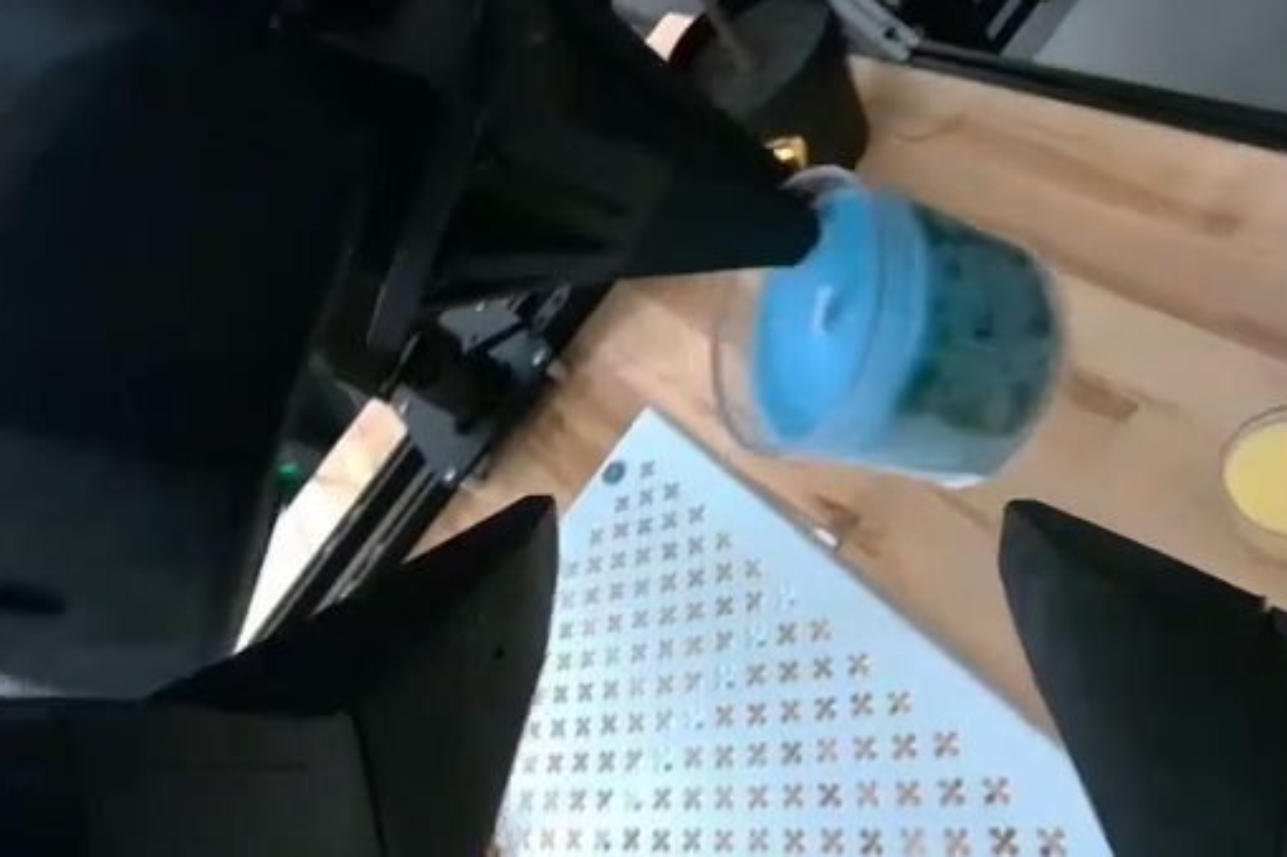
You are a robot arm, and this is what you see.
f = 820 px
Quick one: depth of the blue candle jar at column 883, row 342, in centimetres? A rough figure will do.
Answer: It's roughly 13 centimetres from the lens.
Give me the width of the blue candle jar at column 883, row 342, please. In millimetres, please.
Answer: Roughly 60 millimetres.
